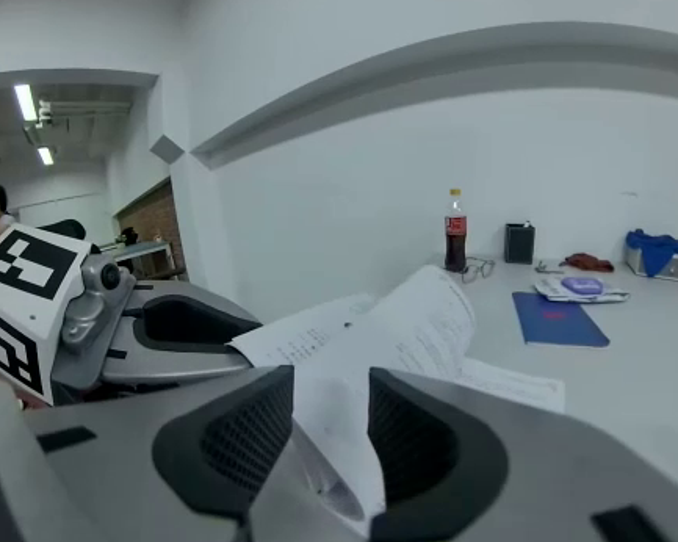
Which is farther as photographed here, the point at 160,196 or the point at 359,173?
the point at 160,196

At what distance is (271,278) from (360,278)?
0.672 m

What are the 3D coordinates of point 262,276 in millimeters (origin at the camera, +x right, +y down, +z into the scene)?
(-531, 42, 1599)

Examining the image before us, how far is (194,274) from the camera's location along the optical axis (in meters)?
1.846

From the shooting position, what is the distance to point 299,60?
0.810 metres

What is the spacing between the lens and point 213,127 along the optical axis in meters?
1.246

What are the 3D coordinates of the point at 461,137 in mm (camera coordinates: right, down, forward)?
(458, -487, 747)

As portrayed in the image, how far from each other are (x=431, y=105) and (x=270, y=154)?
89.8 centimetres

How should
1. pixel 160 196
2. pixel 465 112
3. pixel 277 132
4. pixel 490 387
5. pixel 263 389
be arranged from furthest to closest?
pixel 160 196
pixel 277 132
pixel 465 112
pixel 490 387
pixel 263 389

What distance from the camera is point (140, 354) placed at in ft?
0.376

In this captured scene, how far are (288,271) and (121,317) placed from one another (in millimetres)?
1315

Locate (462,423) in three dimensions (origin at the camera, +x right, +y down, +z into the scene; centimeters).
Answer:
(3.7, 4.6, 6.1)

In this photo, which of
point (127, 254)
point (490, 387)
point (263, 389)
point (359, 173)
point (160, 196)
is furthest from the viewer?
point (160, 196)

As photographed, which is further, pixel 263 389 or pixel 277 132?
pixel 277 132

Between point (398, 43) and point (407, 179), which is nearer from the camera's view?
point (398, 43)

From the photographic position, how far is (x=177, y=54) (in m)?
1.221

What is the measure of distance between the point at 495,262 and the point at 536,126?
0.505 metres

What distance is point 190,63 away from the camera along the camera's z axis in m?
1.219

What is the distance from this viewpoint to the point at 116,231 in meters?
4.042

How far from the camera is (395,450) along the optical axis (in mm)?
85

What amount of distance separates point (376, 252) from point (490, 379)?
0.826 m

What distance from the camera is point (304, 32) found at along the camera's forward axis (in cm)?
74.8

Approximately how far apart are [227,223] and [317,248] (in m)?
0.856
